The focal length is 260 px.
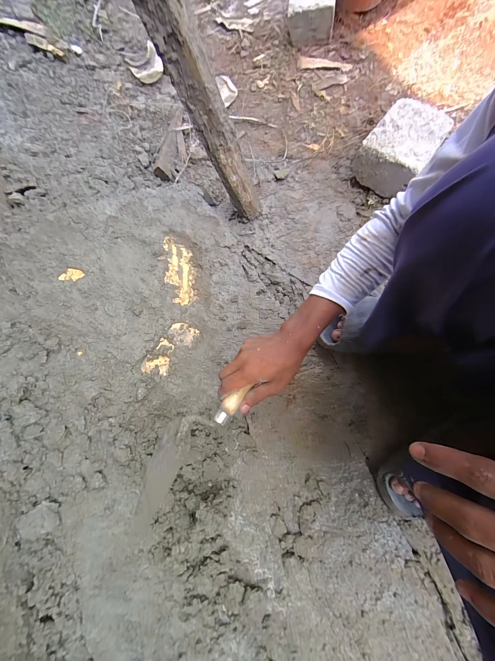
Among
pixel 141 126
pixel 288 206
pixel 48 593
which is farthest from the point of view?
pixel 141 126

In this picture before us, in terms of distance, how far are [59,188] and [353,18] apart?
104.1 cm

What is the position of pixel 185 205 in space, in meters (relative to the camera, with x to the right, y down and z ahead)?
(-0.158, -0.318, 0.654)

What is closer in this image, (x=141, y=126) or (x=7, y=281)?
(x=7, y=281)

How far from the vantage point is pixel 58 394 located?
0.46 m

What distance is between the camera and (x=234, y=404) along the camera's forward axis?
37.4cm

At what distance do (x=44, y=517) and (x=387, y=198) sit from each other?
0.94 metres

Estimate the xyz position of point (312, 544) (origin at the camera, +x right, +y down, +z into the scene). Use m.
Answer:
(0.109, 0.358, 0.432)

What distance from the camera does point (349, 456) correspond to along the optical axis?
483 millimetres

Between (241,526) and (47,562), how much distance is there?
0.954ft

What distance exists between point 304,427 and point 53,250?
635mm

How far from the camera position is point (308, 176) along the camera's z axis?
2.401 ft

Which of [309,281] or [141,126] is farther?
[141,126]

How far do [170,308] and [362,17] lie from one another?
112.1 cm

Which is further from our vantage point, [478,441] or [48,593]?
[478,441]

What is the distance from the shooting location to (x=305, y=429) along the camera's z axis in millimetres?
494

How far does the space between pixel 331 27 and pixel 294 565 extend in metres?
1.40

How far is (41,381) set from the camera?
45.8cm

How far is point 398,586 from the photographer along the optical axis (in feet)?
1.37

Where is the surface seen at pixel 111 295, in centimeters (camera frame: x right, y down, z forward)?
(-28.7, -7.4, 54.4)

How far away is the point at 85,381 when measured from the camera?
0.46 m

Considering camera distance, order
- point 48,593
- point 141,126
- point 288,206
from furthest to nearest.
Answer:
1. point 141,126
2. point 288,206
3. point 48,593

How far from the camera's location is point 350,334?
0.52 meters
